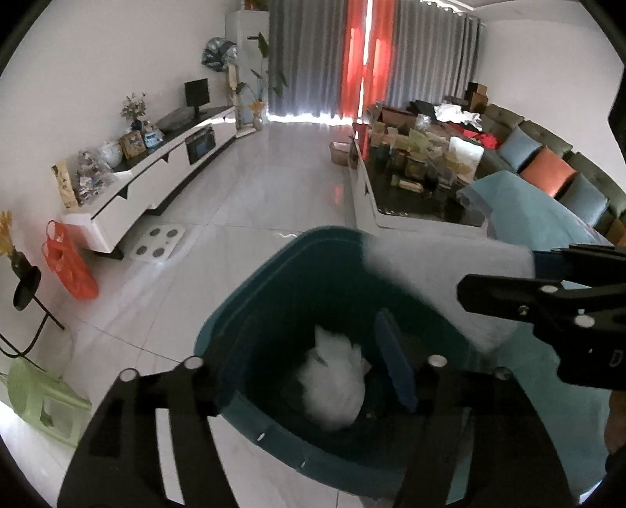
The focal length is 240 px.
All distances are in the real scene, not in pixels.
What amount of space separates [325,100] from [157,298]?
3301 millimetres

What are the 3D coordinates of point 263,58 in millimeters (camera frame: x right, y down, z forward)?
(-675, -2544, 2316)

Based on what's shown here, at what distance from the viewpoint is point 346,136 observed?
2670 millimetres

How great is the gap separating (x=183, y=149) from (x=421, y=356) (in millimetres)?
1960

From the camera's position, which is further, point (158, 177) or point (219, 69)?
point (219, 69)

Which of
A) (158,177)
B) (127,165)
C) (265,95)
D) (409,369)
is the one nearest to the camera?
(409,369)

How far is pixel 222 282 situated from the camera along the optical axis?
1.048 metres

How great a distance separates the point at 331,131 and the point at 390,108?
853 mm

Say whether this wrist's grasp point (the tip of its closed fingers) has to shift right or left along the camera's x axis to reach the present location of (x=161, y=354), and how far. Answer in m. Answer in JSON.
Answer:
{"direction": "left", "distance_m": 0.609}

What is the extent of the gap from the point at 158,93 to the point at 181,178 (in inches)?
35.20

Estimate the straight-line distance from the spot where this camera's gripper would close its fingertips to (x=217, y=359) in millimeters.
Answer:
62

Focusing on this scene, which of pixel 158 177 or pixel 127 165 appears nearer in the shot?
pixel 127 165

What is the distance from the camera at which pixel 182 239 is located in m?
1.243

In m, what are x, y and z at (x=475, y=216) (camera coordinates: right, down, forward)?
(0.619, -0.146, 0.778)

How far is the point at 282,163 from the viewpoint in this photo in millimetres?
1998

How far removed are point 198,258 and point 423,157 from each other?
1171 millimetres

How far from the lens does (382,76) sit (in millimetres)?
2644

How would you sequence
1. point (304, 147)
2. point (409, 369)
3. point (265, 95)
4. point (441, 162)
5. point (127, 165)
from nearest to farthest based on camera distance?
point (409, 369)
point (441, 162)
point (127, 165)
point (304, 147)
point (265, 95)

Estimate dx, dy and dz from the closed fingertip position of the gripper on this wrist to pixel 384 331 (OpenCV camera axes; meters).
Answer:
(0.032, 0.001, -0.027)

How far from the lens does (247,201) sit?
5.071 ft

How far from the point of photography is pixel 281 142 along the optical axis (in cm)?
243.8

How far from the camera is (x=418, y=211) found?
2.548 feet

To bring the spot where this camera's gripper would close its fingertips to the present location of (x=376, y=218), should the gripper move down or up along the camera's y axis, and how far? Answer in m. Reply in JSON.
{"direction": "up", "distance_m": 0.154}

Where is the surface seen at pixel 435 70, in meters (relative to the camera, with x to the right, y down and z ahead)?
(1.746, -2.661, 2.404)

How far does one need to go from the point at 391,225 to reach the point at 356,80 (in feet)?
10.120

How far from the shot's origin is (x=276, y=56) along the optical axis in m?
2.544

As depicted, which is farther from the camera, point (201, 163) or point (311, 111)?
point (311, 111)
